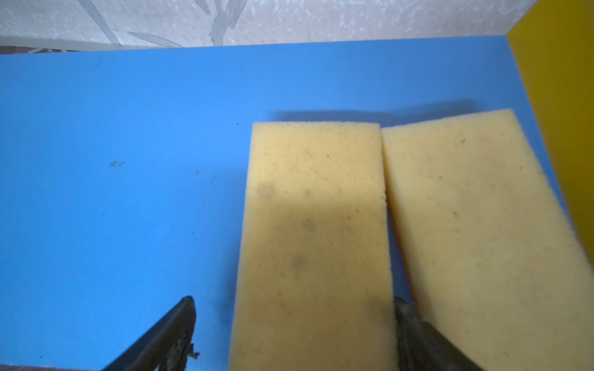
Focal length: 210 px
(1) Quick one: fingertip distance to the pale yellow sponge at <314, 317> (centimeters)?
Solution: 2.0cm
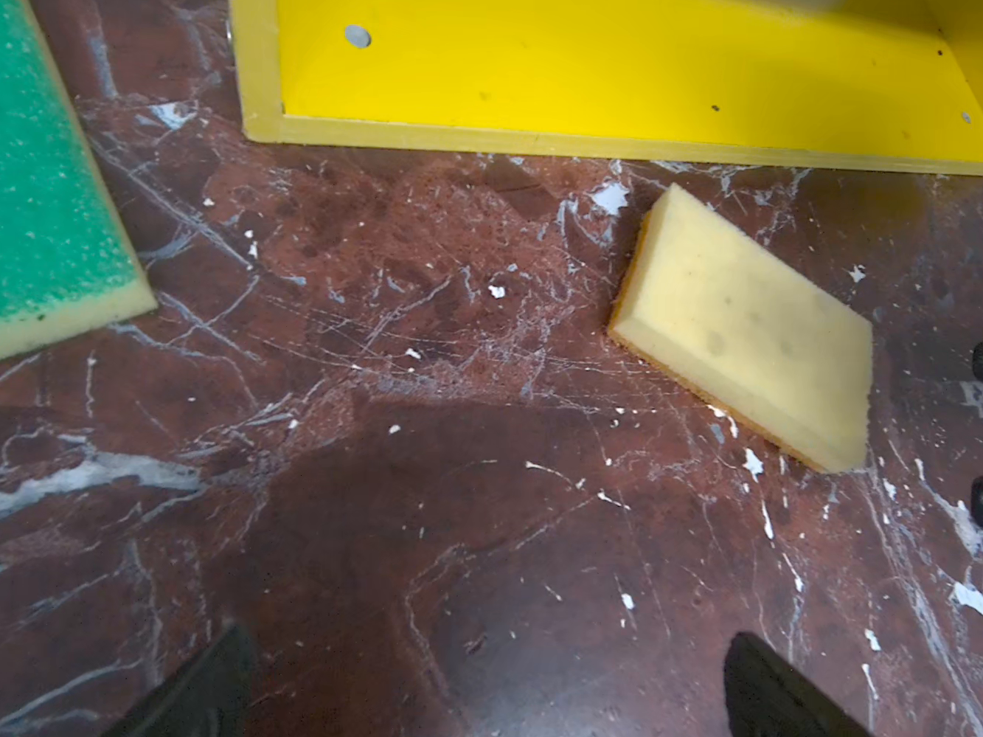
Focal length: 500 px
(2) Quick one: fingertip distance to the pale yellow sponge (centimeters)?
Solution: 16.0cm
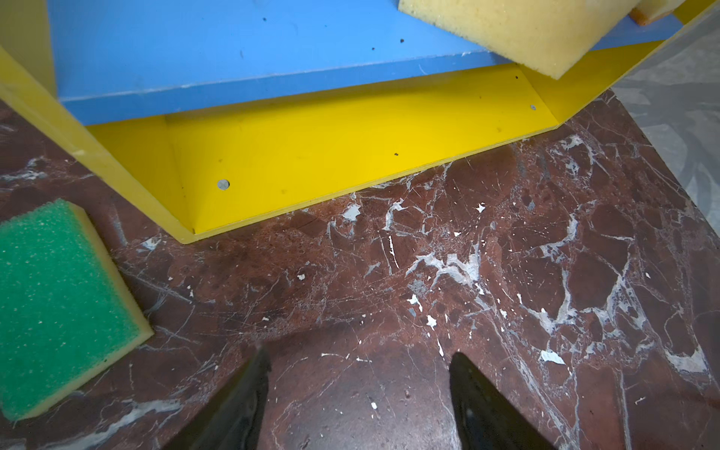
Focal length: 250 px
(3) Quick one: fingertip distance to the pale yellow sponge at <543, 33> (centimeters)?
Solution: 19.5cm
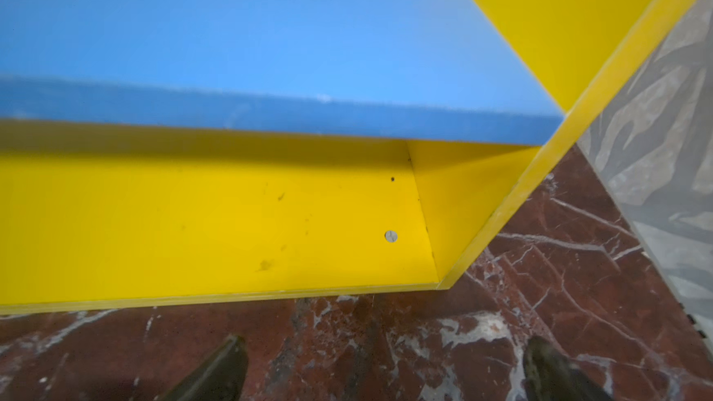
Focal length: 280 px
(4) Quick one: fingertip distance to the blue board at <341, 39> (centimeters)?
Solution: 10.4cm
